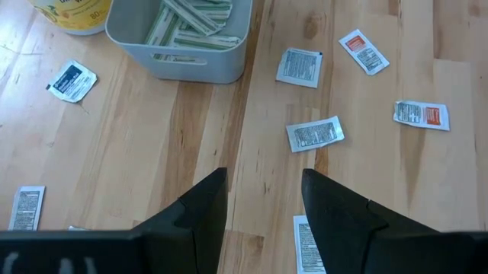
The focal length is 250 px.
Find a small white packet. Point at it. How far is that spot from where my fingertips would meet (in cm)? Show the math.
Where the fingertips would meet: pixel (268, 181), depth ≈ 11.0 cm
Small white packet: pixel (356, 44), depth ≈ 31.2 cm
Forward = object depth − fingertip depth = 31.2 − 11.0 = 20.2 cm
Right of the fingertips ≈ 13.1 cm
Down from the fingertips ≈ -13.9 cm
Distance = √(forward² + right² + down²) = √(20.2² + 13.1² + (-13.9)²) = 27.8 cm
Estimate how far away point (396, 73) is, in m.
0.30
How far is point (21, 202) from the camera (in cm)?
27.7
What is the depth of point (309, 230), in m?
0.26
